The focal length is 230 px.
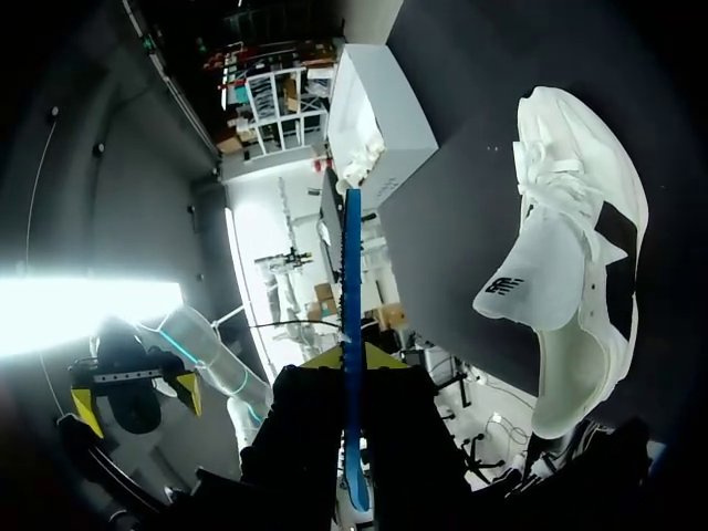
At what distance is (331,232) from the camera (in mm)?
2037

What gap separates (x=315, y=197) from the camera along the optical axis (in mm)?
4640

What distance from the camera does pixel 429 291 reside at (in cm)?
51.8

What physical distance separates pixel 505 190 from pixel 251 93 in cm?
365.2

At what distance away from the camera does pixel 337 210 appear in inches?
61.12

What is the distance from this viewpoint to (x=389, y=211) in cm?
62.8

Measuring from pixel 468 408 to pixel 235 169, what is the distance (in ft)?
18.650

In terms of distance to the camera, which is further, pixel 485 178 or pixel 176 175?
pixel 176 175

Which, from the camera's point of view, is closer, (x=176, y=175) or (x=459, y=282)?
(x=459, y=282)

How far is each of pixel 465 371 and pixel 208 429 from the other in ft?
11.208

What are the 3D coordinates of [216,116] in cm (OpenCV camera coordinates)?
(-291.4, -301.4, 356.2)

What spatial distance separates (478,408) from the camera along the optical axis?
154.2 centimetres

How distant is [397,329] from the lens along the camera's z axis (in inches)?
92.67

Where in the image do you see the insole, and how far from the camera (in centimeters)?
(351,300), 9.6 centimeters

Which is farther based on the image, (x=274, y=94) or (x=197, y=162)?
(x=197, y=162)

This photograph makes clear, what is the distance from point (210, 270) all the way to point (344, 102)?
4.568 meters

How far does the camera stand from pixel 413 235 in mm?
531

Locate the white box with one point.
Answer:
(382,123)

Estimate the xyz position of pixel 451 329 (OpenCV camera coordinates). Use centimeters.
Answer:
(20.4, 14.5, 45.3)

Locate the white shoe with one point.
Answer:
(564, 254)
